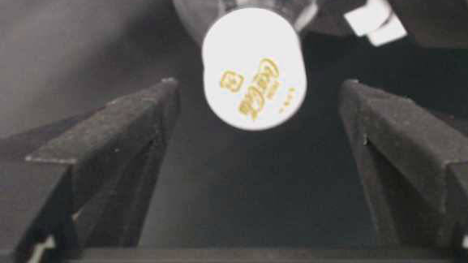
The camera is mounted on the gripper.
What's the grasp width for the cap seen at (253,69)?
A) 0.058 meters
B) 0.106 meters
C) 0.195 meters
D) 0.032 meters

D)

Camera distance of the cap seen at (253,69)?
A) 0.161 meters
B) 0.336 meters
C) 0.037 meters
D) 0.077 meters

A)

